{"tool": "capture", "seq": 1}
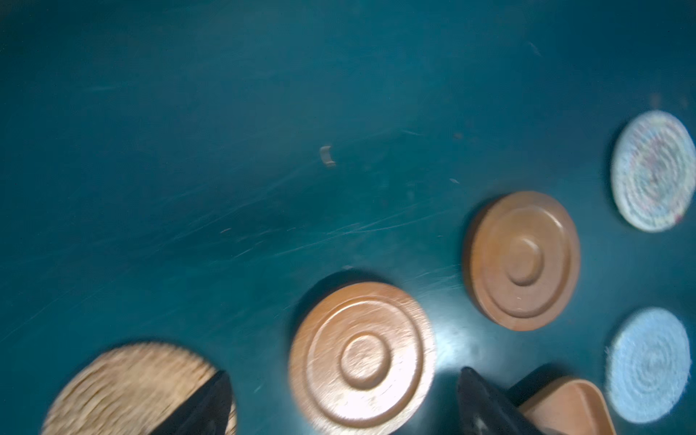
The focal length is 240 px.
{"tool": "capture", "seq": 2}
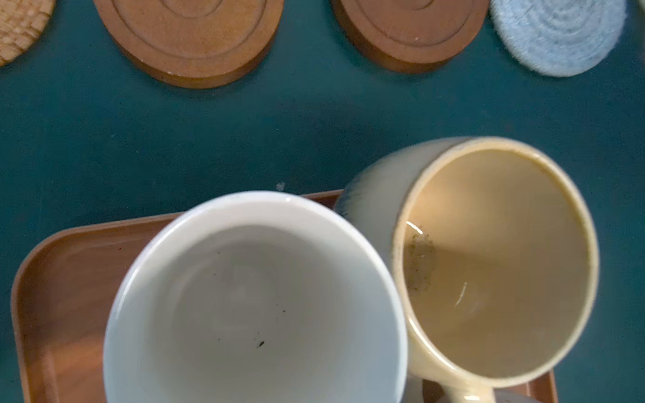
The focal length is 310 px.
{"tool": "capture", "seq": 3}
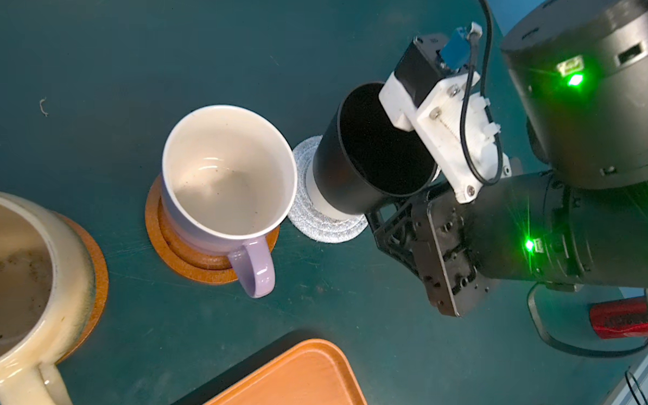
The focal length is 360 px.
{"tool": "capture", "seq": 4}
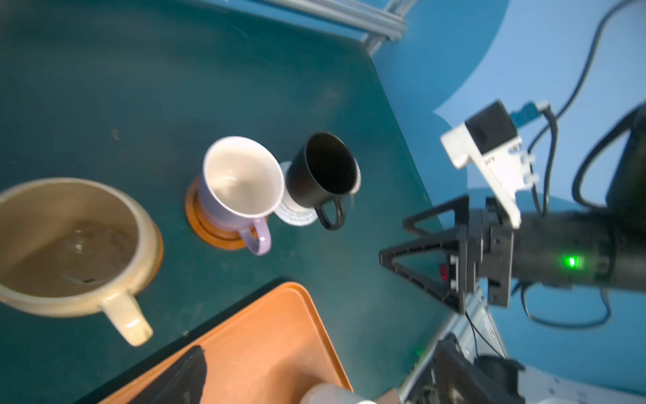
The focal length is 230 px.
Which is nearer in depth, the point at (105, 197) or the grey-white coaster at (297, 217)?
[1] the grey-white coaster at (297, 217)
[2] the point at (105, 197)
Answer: [2]
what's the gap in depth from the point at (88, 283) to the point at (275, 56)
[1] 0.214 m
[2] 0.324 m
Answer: [1]
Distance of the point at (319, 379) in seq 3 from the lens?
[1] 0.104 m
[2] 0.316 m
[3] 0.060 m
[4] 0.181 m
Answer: [2]
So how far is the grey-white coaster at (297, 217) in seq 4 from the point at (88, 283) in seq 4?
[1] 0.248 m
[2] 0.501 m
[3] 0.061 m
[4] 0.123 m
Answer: [1]
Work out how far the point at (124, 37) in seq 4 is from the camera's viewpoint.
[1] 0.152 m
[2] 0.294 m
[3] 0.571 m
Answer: [2]
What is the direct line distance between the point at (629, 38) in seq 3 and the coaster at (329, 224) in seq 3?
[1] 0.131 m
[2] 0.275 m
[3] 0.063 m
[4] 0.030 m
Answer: [2]
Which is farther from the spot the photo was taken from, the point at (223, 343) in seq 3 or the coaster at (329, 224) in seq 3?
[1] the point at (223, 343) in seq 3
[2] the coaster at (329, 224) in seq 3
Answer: [2]
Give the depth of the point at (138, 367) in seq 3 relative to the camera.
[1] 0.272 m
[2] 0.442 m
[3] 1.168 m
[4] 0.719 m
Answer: [1]
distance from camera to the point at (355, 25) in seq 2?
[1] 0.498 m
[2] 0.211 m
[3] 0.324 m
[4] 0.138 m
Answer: [2]
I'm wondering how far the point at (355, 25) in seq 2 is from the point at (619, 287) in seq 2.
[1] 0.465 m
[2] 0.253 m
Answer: [2]
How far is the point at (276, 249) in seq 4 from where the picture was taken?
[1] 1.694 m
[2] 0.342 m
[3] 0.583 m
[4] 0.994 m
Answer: [2]
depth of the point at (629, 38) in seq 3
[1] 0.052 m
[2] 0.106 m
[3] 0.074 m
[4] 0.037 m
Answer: [2]
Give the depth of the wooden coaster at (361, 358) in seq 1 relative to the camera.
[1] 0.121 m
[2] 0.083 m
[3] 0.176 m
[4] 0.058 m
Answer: [3]
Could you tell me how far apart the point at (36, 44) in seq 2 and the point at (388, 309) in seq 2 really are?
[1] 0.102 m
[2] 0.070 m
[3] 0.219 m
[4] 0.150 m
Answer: [3]
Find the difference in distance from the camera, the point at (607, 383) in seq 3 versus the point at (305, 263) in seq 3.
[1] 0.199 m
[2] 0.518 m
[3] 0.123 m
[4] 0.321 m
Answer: [3]
